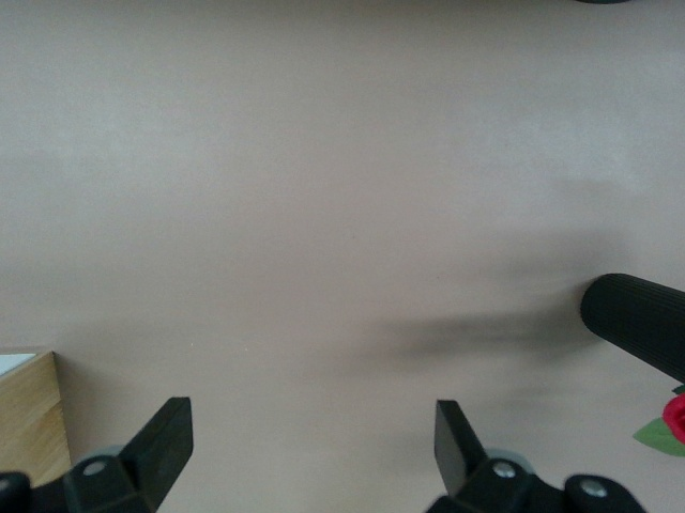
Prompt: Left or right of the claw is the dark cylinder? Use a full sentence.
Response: With the gripper as reference, the dark cylinder sits to the right.

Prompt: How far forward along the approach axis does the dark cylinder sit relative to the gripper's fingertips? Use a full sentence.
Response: The approach-axis offset between the TCP and the dark cylinder is 290 mm.

